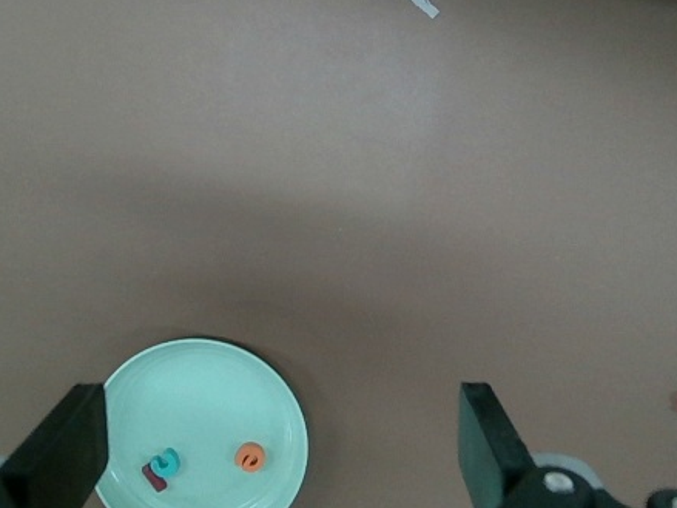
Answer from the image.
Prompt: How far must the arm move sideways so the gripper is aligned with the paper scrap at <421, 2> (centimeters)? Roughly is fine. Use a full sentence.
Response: To be in line with the paper scrap at <421, 2>, the fingertips should slide 10 centimeters right.

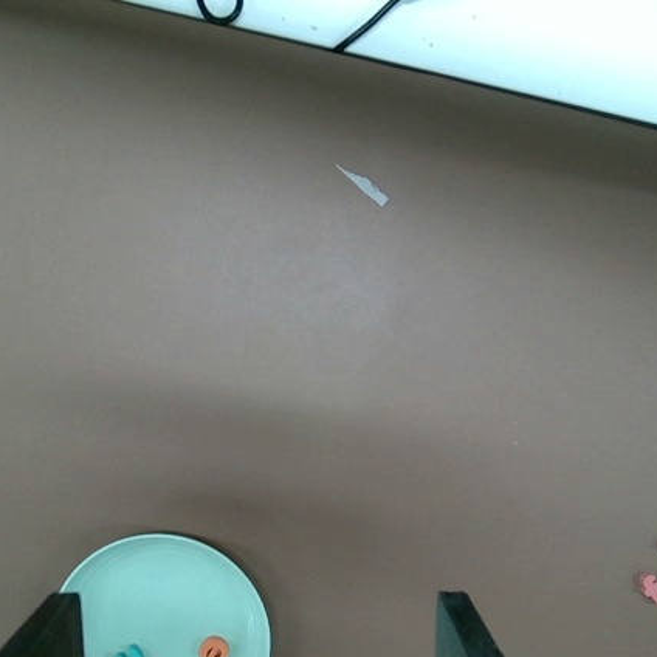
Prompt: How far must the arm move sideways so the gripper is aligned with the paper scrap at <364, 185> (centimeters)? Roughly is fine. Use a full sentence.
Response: To be in line with the paper scrap at <364, 185>, the fingertips should slide 7 centimeters right.

